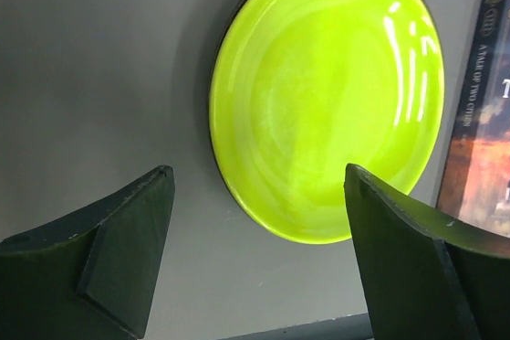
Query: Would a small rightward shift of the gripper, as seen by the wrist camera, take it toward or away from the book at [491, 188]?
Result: toward
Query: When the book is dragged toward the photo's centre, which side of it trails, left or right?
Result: right
